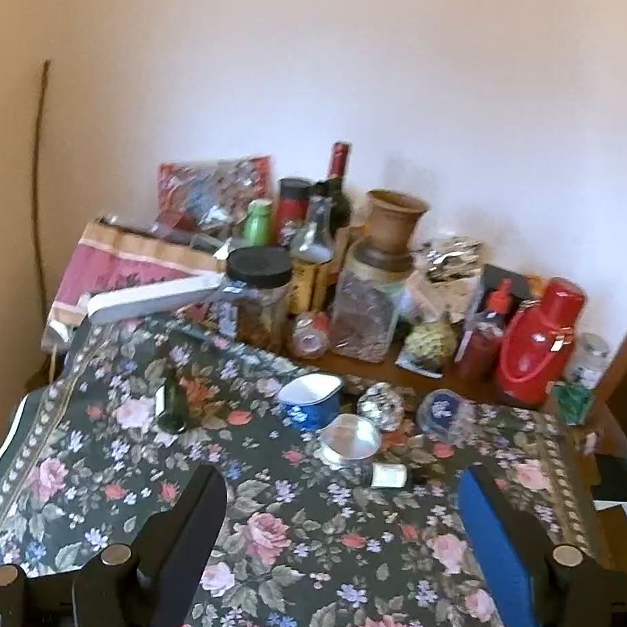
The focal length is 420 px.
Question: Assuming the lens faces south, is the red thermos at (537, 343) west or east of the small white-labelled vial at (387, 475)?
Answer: West

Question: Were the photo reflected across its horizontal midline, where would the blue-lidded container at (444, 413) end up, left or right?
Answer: Right

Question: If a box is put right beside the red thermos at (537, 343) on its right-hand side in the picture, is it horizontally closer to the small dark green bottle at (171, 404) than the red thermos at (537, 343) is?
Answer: No

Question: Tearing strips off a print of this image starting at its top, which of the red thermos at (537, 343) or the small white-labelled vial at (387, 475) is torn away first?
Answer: The red thermos

